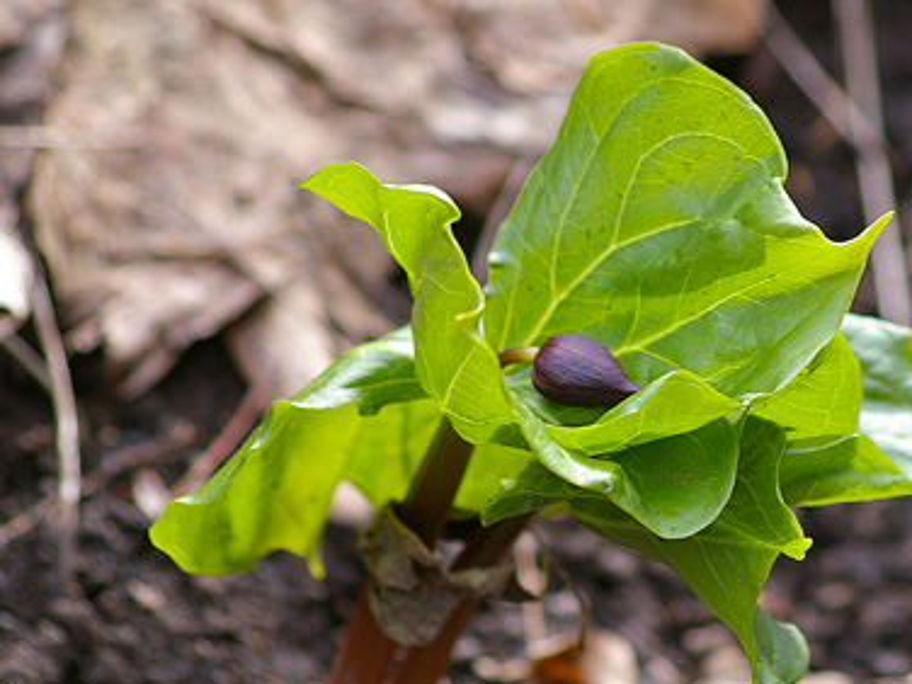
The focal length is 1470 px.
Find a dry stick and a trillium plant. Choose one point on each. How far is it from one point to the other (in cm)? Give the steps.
Dry stick: pixel (61, 430), depth: about 41.6 cm
Trillium plant: pixel (580, 394), depth: about 29.0 cm
Offset across the image: about 14.6 cm
Depth offset = 41.6 - 29.0 = 12.6 cm
Straight-line distance = sqrt(offset across the image^2 + depth offset^2) = sqrt(14.6^2 + 12.6^2) = 19.3 cm
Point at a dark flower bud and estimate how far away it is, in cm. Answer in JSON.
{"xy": [580, 372], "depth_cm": 29.0}
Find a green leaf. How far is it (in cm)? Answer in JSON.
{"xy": [670, 234], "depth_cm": 30.2}
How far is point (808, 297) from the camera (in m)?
0.284
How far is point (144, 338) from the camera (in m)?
0.467
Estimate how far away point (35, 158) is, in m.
0.471
